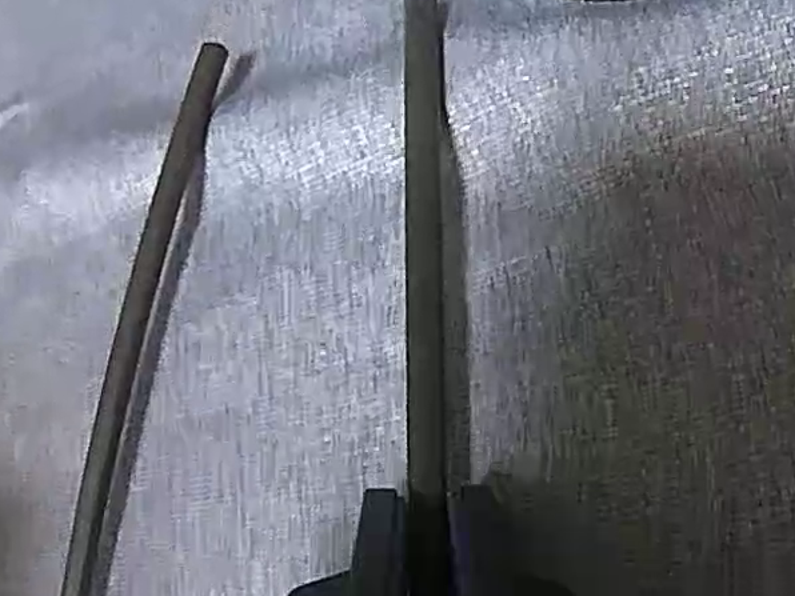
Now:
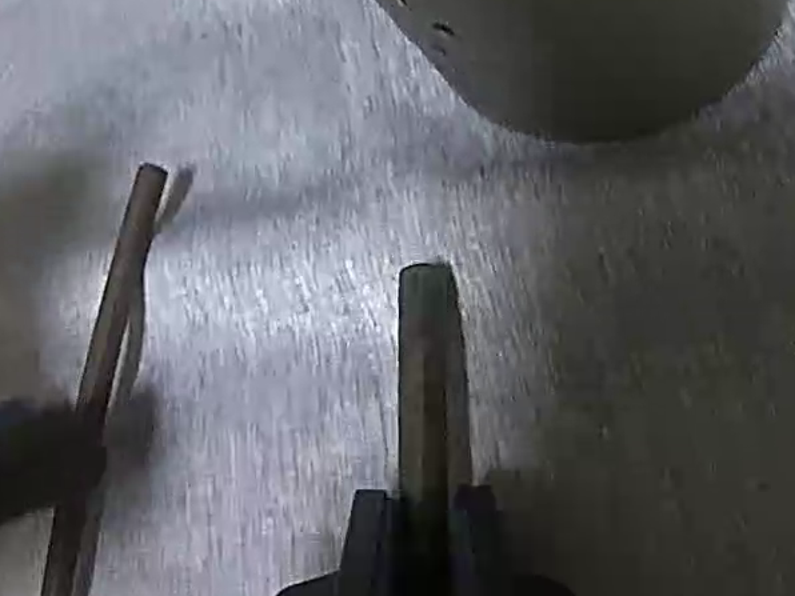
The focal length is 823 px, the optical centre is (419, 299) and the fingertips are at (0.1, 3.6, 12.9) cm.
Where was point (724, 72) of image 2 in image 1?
out of view
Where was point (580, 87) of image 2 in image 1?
out of view
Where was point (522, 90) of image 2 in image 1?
out of view
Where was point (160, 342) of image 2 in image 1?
[216, 203]
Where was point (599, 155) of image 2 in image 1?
[635, 5]
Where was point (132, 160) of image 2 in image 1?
[190, 50]
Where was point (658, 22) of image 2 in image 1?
out of view
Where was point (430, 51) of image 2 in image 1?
out of view
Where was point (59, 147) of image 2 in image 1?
[108, 57]
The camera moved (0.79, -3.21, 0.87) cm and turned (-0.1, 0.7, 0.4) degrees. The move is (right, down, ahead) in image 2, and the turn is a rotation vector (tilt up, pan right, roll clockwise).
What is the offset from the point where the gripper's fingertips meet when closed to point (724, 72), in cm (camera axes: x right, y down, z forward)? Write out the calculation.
In image 1: out of view, so can't triangulate
Depth ≈ 12.9 cm
Right of the camera ≈ 5.2 cm
Down from the camera ≈ -3.8 cm
Offset = (right, down, depth) - fingertips = (5.2, -3.8, 12.9) - (0.1, 3.6, 12.9) = (5.1, -7.4, 0.0) cm
Between the fingers? no
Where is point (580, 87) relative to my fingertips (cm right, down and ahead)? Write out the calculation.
In image 1: out of view, so can't triangulate
Depth ≈ 12.8 cm
Right of the camera = (x - centre x) · depth / focal length = (580 - 419) · 12.8 / 823 = 2.5 cm
Down from the camera = (y - centre y) · depth / focal length = (87 - 299) · 12.8 / 823 = -3.3 cm
Offset = (right, down, depth) - fingertips = (2.5, -3.3, 12.8) - (0.1, 3.6, 12.9) = (2.4, -6.9, -0.1) cm
Between the fingers? no
